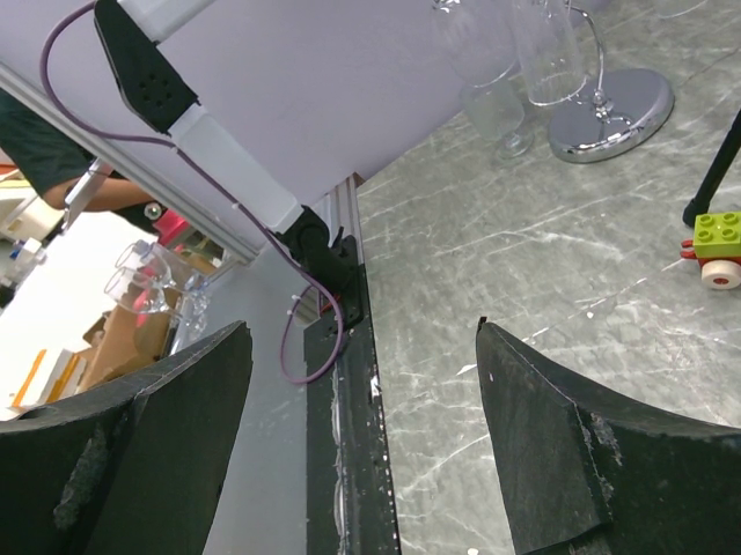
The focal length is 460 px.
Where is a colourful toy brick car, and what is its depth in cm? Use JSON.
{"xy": [713, 245], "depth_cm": 36.4}
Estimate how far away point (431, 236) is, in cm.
67.2
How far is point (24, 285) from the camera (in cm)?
230.8
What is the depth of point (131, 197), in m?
1.357
